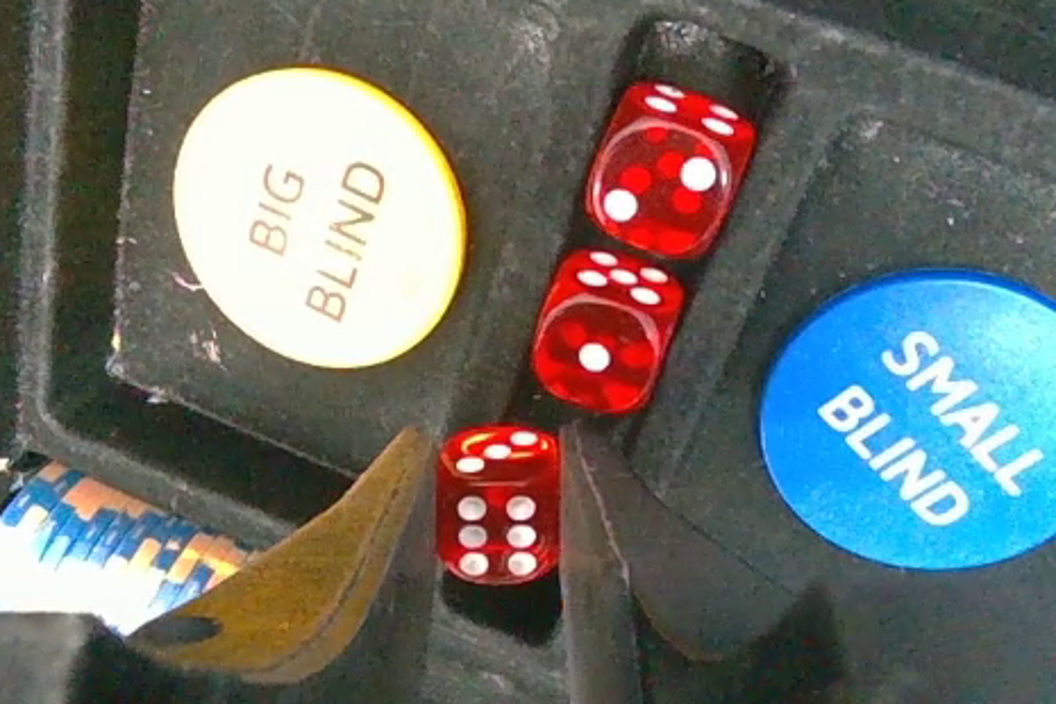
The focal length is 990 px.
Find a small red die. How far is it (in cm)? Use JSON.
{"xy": [675, 151], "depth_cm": 12.1}
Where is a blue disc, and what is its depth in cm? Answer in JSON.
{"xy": [941, 412], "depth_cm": 13.9}
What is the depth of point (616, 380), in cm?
13.7
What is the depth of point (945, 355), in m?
0.14
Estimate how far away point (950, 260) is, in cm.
13.4
